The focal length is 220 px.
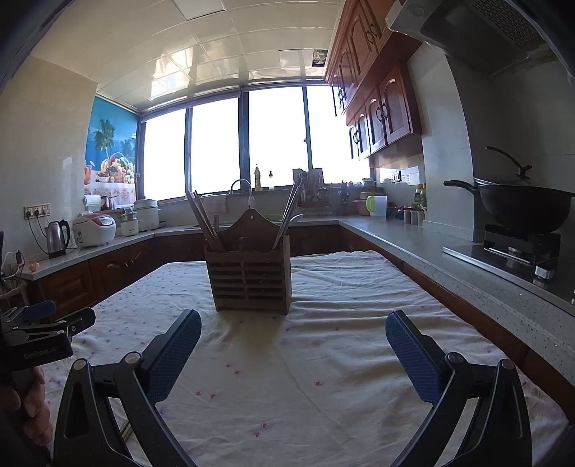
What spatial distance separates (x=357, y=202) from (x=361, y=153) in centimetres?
41.0

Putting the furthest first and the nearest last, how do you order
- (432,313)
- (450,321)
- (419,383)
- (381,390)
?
(432,313) → (450,321) → (381,390) → (419,383)

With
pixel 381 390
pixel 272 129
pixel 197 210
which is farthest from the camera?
pixel 272 129

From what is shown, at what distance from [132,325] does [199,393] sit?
0.764 feet

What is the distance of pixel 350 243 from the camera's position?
1179 mm

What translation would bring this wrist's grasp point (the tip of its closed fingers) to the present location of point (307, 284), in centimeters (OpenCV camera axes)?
(3.4, 5.1, 38.0)

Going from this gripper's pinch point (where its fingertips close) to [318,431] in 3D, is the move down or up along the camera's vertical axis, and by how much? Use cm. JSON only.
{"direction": "down", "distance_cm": 12.6}

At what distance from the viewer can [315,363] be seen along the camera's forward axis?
0.244 metres

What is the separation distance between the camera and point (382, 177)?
1923mm

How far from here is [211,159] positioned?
212.1 cm

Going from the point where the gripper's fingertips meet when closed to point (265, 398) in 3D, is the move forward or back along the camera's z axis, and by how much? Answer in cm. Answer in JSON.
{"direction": "forward", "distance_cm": 6.0}

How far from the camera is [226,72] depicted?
5.292 ft

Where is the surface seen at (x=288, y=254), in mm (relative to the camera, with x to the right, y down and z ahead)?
(-7, 15, 405)

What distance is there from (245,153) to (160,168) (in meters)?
1.046

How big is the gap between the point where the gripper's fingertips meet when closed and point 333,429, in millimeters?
131

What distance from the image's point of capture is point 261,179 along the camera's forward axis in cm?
200.1

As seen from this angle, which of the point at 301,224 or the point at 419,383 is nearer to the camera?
the point at 419,383

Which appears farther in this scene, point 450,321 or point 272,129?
point 272,129

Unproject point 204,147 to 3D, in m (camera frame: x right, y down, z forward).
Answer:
(-0.946, -1.079, 2.093)

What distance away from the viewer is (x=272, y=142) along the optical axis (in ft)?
6.815

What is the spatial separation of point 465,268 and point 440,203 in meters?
0.550

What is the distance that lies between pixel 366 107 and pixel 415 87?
2.047ft

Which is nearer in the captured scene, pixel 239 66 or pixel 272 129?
pixel 239 66

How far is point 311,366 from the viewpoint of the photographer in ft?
0.786

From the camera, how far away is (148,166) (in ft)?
6.874

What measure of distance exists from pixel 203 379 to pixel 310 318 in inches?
7.93

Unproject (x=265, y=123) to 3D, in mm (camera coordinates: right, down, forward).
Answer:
(-282, -1288, 2040)
